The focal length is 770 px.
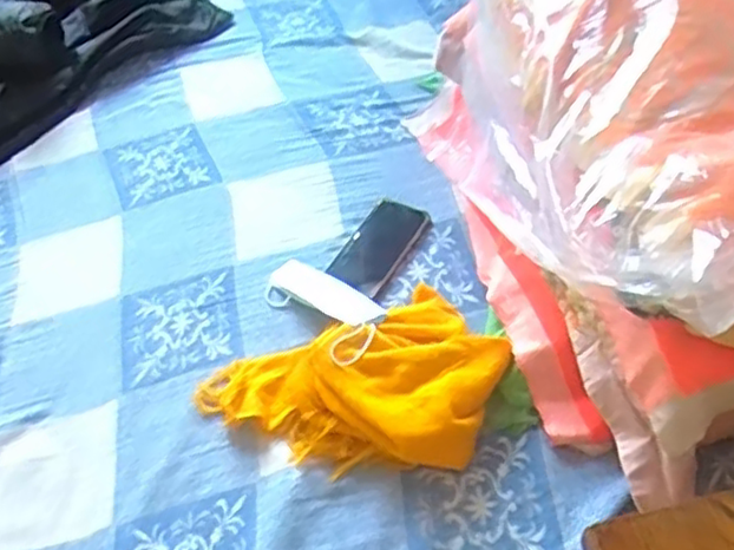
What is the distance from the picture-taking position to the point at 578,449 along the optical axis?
31.18 inches

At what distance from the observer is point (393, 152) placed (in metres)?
1.138

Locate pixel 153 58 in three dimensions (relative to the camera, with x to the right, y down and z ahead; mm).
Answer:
(-376, -382, 1363)

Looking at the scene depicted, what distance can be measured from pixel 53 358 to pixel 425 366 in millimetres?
468

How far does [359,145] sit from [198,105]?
0.292 m

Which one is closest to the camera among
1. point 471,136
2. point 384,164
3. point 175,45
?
point 471,136

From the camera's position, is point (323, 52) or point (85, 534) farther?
point (323, 52)

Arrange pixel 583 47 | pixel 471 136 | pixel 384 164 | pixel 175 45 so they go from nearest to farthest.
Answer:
pixel 583 47
pixel 471 136
pixel 384 164
pixel 175 45

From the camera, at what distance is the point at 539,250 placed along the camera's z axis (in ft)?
2.617

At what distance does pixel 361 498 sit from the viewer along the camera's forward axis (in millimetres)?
787

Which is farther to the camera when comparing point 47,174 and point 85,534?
point 47,174

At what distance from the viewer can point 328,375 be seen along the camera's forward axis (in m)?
0.830

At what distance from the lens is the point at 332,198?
3.522ft

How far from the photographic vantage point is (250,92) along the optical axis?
4.122 feet

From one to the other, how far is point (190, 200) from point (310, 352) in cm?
37.7

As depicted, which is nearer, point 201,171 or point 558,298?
point 558,298

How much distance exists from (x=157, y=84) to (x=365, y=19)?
382 mm

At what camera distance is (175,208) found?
3.623 feet

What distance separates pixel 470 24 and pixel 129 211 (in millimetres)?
544

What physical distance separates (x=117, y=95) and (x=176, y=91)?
0.106 m

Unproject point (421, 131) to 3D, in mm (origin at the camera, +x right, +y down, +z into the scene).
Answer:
(83, -216, 1164)

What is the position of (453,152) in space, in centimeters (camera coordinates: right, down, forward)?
(11.6, -16.3, 103.2)

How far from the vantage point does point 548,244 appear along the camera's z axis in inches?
30.04
